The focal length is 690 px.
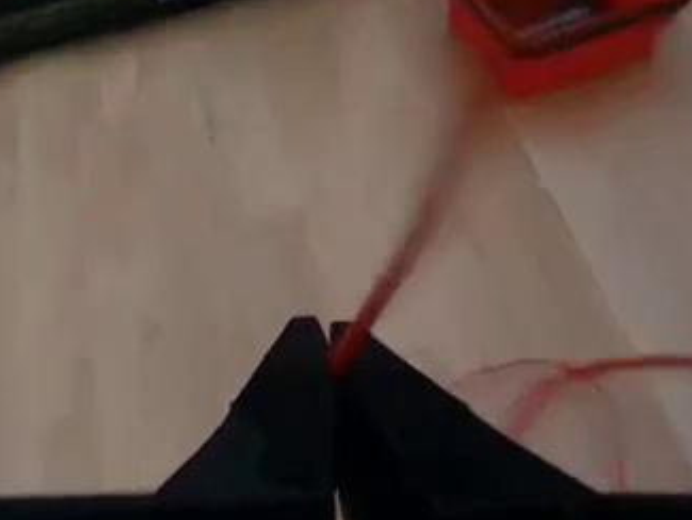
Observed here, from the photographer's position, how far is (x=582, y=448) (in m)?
0.317

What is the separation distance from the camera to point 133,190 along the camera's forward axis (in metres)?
0.413

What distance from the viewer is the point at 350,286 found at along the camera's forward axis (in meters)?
0.367

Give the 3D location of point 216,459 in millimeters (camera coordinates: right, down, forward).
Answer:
(-12, 19, 64)

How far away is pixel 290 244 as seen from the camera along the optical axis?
15.12 inches

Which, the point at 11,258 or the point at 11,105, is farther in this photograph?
the point at 11,105

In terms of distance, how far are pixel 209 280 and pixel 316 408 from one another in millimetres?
309

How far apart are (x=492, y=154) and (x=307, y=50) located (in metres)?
0.149

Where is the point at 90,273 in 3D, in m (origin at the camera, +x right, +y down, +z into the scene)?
(-0.148, 0.008, 0.384)

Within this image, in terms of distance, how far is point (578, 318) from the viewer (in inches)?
13.74

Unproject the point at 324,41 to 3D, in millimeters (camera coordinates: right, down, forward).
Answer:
(-16, -149, 466)

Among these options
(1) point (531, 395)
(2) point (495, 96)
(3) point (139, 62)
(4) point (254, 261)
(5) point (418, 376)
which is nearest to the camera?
(5) point (418, 376)

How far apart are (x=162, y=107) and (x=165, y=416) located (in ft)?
0.698

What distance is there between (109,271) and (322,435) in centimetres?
34.1

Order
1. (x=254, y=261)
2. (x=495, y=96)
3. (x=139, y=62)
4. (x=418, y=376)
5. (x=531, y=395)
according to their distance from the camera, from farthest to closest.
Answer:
(x=139, y=62) → (x=495, y=96) → (x=254, y=261) → (x=531, y=395) → (x=418, y=376)

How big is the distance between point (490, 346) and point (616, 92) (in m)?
0.184

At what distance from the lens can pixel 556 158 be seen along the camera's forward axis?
1.313ft

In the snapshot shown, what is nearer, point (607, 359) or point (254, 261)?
point (607, 359)

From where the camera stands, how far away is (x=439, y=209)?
388 millimetres

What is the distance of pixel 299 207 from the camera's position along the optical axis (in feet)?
1.302

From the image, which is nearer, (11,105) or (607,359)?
(607,359)

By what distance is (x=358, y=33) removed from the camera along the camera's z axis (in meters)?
0.469

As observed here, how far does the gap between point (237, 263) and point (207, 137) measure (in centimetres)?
9.8
